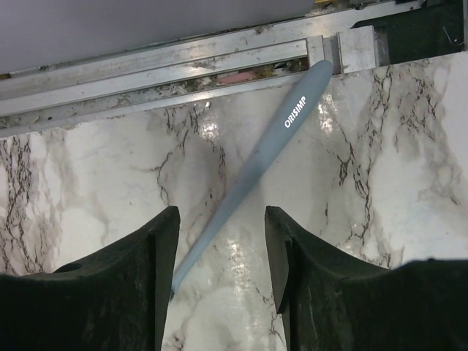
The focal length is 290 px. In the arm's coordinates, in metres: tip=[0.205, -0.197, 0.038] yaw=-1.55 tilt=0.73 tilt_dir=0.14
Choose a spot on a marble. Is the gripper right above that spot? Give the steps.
Marble: pixel (371, 175)
Where the gripper would land: (228, 199)
Offset right in the picture ~ 0.083 m
Offset up in the picture ~ 0.015 m
Picture right, in the arm's axes = (cos(yaw), sin(yaw)) = (cos(-1.55), sin(-1.55)) = (0.021, -1.000)
Picture up, in the arm's axes = (-sin(yaw), cos(yaw)) = (1.000, 0.021)
Move = offset right * picture right + offset up * picture up = 0.083 * (0.021, -1.000) + 0.015 * (1.000, 0.021) = (0.017, -0.083) m
Target = tip + move = (0.205, -0.197) + (0.017, -0.083) = (0.222, -0.280) m
Length of the move = sqrt(0.017**2 + (-0.083)**2) = 0.085 m
Lined up (within 0.02 m)? 0.085 >= 0.02, so no
